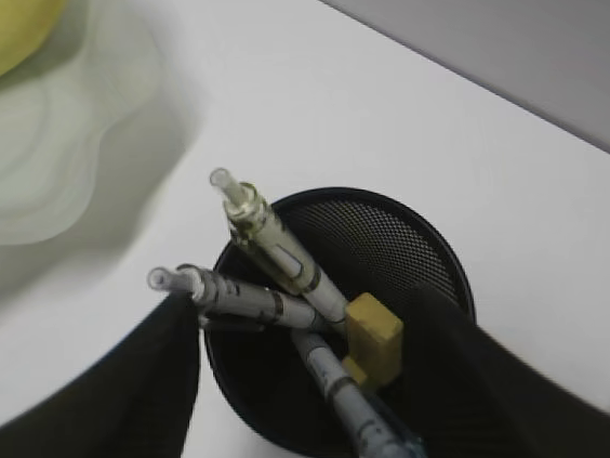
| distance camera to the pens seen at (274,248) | 157 mm |
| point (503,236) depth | 276 mm |
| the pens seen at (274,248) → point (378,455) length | 62 mm |
